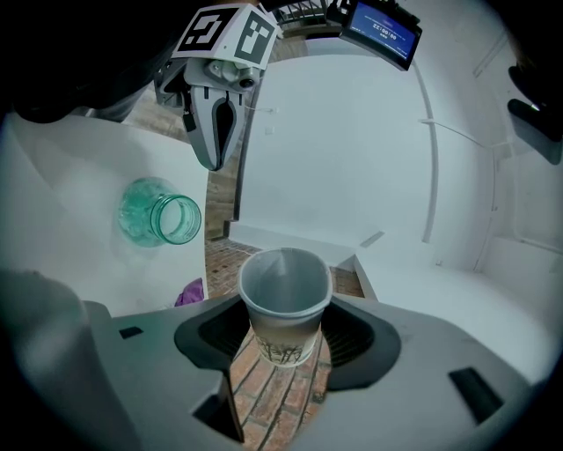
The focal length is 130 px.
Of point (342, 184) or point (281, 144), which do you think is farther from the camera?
point (281, 144)

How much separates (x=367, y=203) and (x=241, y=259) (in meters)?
1.179

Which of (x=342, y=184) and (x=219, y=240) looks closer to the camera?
(x=342, y=184)

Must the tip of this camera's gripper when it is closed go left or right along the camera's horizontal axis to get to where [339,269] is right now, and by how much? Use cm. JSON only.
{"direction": "right", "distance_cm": 46.2}

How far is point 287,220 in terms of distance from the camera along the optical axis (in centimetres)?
136.1

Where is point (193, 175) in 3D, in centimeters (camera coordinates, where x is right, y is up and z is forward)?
(-27.9, 15.9, 34.6)

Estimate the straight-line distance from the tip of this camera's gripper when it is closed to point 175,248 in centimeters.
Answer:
38.8

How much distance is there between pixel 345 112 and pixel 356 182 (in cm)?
76.5

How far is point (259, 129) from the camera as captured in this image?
4.530ft

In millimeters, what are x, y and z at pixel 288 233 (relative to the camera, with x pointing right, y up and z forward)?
(34, -56, 1229)

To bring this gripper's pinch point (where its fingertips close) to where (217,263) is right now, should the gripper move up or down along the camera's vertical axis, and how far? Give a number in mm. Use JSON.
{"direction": "down", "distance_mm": 199}

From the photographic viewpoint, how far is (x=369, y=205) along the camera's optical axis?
1.078 m

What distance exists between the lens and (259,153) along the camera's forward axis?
55.44 inches

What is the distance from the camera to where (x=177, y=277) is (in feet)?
1.112

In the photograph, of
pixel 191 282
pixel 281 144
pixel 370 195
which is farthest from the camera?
pixel 281 144

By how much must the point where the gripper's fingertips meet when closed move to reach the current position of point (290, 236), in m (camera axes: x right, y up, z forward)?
(0.064, -0.026, 1.101)

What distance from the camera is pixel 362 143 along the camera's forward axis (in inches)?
40.39

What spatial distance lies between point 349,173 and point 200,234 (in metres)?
1.240

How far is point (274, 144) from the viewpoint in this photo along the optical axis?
1.332 meters

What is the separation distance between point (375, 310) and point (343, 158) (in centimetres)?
135.3

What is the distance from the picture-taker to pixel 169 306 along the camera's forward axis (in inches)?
12.03

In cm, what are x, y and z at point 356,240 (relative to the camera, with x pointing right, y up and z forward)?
(66.5, -12.0, 114.0)

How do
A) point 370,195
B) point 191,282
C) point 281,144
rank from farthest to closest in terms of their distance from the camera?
point 281,144, point 370,195, point 191,282

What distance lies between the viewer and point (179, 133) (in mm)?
817

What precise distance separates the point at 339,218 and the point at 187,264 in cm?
117.2

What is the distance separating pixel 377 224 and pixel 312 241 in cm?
62.0
